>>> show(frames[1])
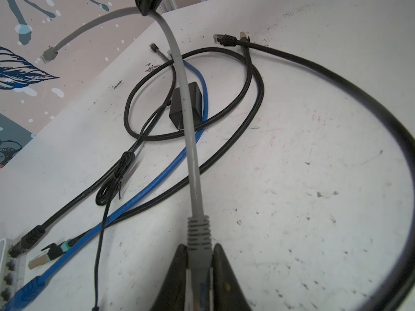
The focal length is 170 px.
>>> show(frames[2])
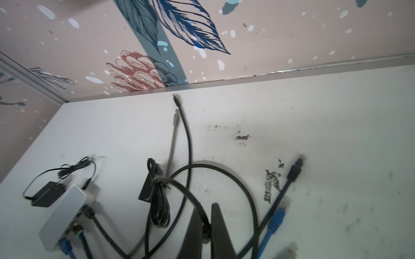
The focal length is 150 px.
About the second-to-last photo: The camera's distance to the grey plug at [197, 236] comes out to 0.091 meters.
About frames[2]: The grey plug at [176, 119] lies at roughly 0.360 meters from the camera.
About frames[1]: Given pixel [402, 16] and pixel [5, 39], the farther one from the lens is pixel [5, 39].
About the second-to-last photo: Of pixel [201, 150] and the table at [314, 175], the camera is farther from pixel [201, 150].
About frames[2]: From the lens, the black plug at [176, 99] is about 0.391 meters away.
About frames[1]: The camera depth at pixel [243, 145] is 0.177 meters.
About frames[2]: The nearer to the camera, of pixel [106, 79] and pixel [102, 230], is pixel [102, 230].
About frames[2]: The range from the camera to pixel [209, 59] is 0.384 meters.
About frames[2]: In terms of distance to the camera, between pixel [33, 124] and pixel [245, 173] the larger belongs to pixel [33, 124].
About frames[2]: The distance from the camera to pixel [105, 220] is 0.292 meters.
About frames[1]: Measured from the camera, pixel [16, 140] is 0.393 meters away.
